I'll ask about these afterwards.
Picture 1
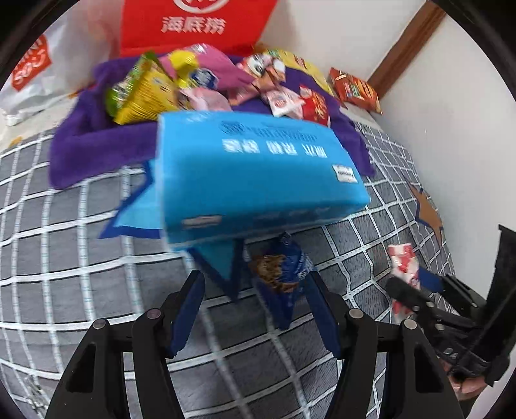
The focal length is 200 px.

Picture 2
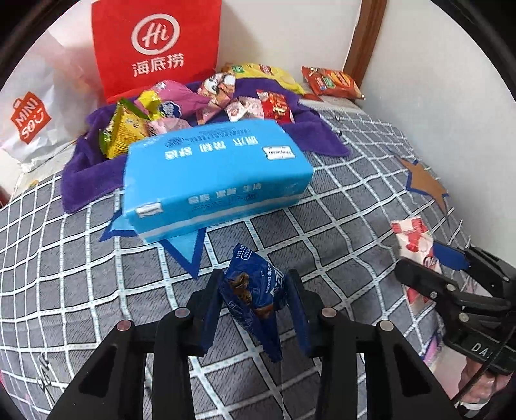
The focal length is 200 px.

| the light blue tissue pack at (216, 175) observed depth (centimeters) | 13.9 |
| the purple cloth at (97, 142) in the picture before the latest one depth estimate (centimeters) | 10.8 |
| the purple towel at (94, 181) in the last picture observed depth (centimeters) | 16.2 |
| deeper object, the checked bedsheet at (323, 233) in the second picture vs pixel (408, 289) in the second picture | checked bedsheet at (323, 233) in the second picture |
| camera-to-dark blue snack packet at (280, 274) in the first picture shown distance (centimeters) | 13.6 |
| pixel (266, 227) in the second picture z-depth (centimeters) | 18.9 |
